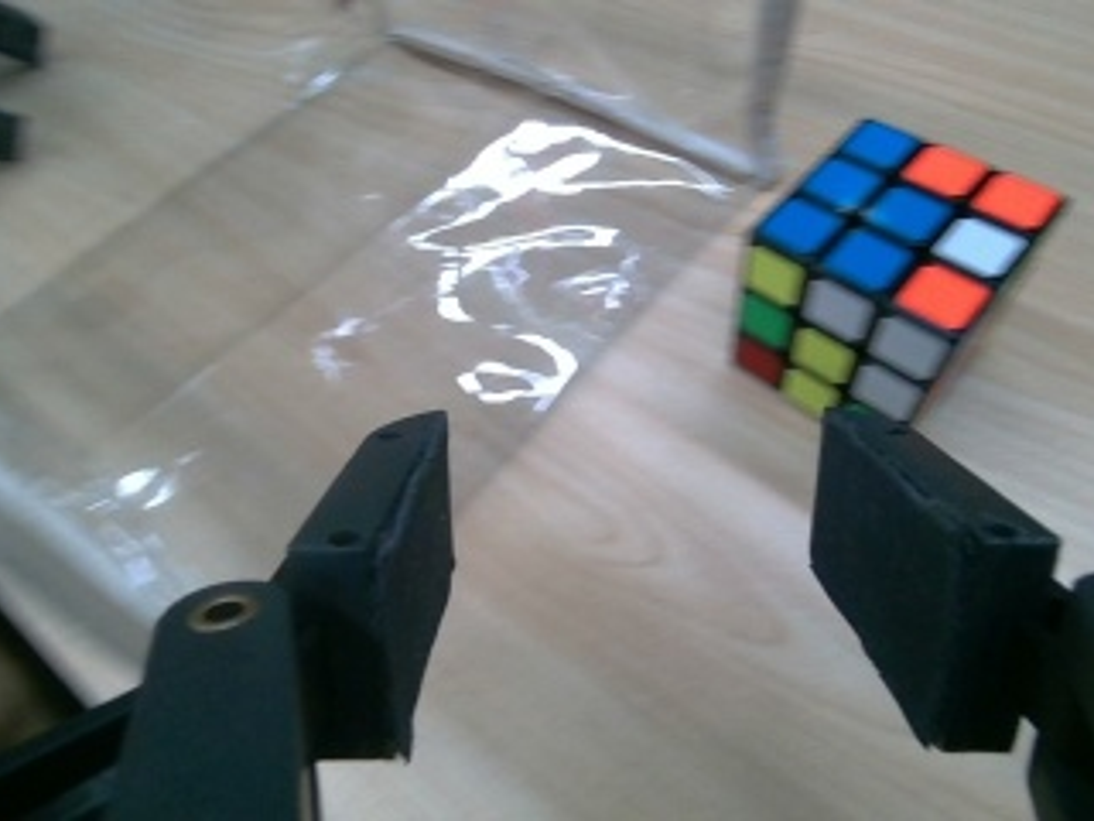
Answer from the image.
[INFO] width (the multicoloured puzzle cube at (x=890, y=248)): 5.5 cm
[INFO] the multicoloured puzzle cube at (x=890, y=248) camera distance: 17.5 cm
